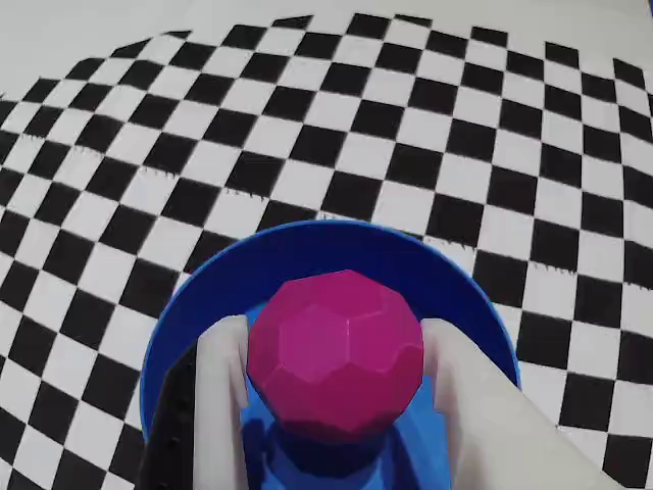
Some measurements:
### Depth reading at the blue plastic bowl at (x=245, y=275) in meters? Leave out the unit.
0.168

